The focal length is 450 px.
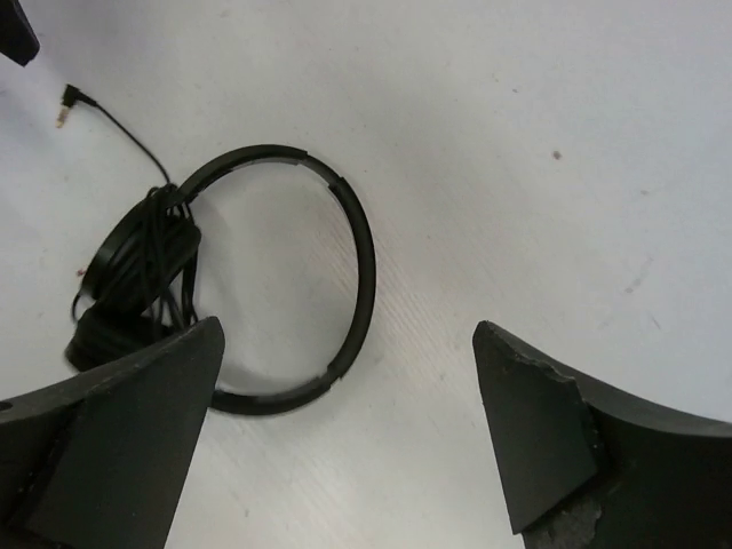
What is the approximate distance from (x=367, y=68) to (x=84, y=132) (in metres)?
0.194

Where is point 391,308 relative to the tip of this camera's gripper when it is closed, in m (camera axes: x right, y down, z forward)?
(0.024, 0.002, 0.161)

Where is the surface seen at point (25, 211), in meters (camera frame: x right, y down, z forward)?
(-0.220, -0.045, 0.285)

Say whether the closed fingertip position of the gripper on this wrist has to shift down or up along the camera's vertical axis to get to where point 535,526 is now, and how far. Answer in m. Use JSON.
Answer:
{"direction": "down", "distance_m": 0.036}

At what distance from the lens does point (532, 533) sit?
0.323 feet

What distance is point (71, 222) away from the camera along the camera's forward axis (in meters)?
0.288

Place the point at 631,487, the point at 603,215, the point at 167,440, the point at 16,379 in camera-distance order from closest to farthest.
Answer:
the point at 631,487
the point at 167,440
the point at 16,379
the point at 603,215

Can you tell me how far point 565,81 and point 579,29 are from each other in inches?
1.65

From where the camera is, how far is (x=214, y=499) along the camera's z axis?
294 millimetres

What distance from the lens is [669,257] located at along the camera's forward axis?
0.333m

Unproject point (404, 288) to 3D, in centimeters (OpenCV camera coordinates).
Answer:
(2.6, 0.5, 31.1)

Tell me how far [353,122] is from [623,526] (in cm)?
28.8

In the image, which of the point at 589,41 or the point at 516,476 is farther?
the point at 589,41

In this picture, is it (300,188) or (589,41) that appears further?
(589,41)

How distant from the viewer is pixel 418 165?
31.4 cm

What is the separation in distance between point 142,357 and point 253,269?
0.197 meters

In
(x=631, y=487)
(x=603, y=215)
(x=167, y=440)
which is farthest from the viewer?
(x=603, y=215)

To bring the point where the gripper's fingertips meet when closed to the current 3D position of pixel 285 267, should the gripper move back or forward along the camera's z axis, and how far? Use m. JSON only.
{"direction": "forward", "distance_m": 0.153}

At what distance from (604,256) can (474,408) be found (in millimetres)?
147

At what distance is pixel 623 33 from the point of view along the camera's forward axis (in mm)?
333

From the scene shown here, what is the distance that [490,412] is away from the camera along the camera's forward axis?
0.133 metres

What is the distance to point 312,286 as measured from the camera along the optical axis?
0.304 m

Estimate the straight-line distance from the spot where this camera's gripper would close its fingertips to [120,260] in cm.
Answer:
15.9

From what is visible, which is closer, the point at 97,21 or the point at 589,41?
the point at 97,21

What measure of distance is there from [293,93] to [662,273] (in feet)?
0.985

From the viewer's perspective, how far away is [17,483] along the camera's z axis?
6.3cm

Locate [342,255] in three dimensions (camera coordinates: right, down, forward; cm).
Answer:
(-1.6, -1.8, 30.7)
